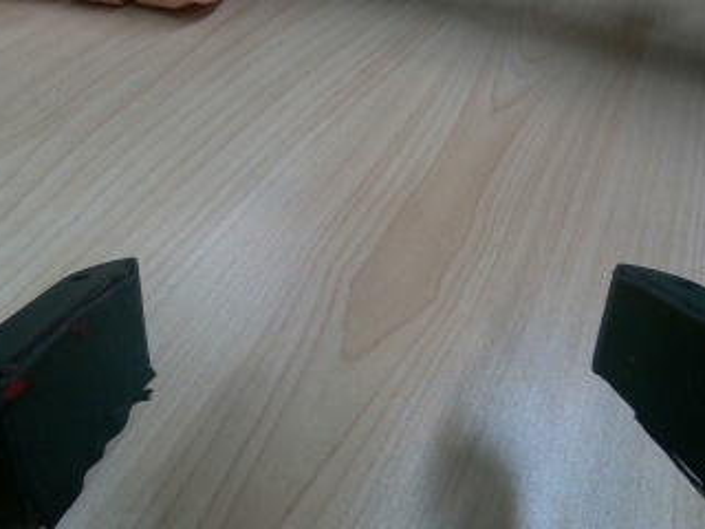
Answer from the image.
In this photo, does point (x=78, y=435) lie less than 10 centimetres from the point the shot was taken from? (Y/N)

Y

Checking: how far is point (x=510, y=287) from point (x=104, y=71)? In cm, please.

17.2

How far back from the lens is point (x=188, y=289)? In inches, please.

5.1

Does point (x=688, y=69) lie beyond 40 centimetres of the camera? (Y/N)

N

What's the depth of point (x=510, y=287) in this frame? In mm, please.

143

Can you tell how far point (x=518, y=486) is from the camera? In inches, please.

4.3

